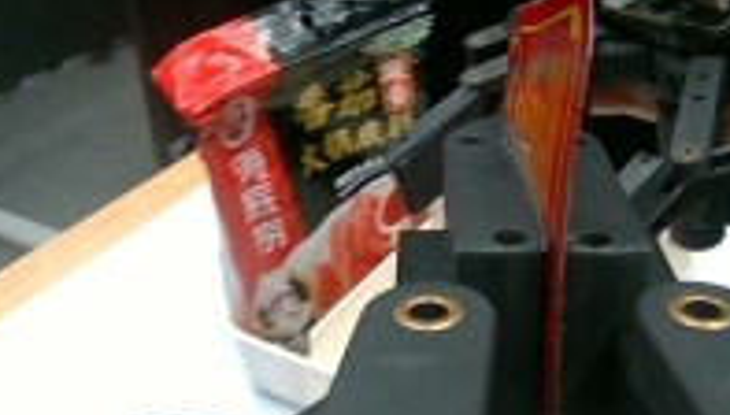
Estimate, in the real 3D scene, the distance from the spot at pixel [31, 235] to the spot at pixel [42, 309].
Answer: 1399 millimeters.
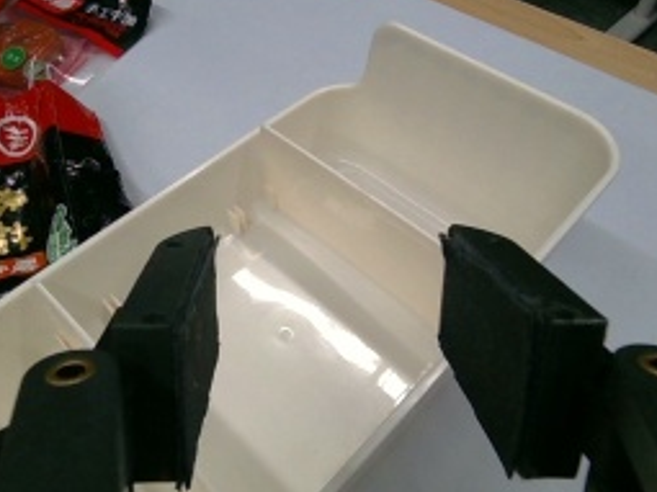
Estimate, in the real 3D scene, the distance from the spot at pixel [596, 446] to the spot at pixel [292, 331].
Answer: 195 millimeters.
